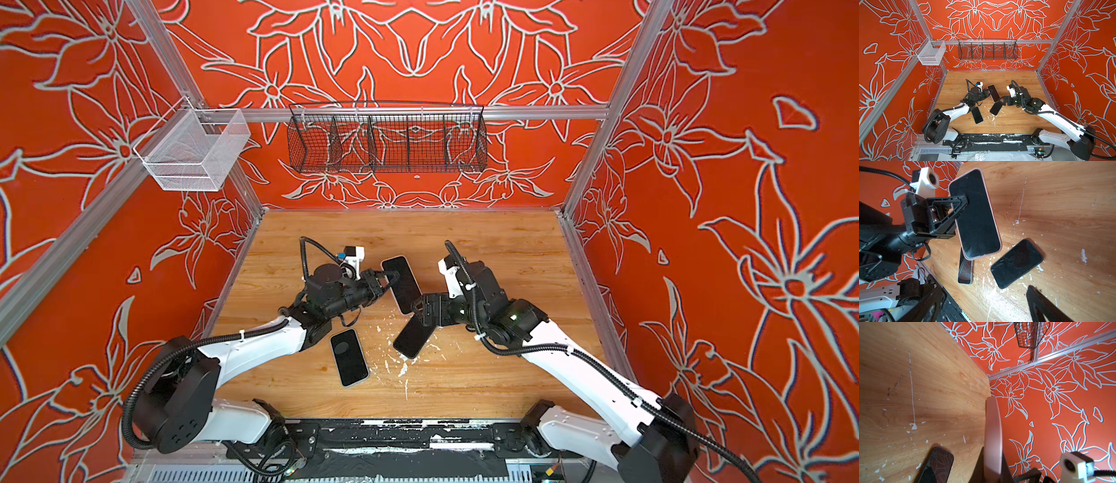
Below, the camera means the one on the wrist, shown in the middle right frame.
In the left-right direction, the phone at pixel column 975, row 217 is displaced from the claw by 1.4 centimetres left.
